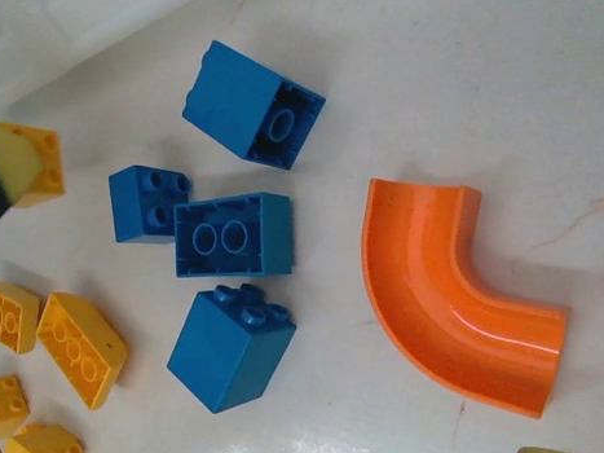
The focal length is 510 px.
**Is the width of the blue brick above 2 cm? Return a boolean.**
true

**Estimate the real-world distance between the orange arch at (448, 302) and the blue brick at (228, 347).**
I get 8.1 cm.

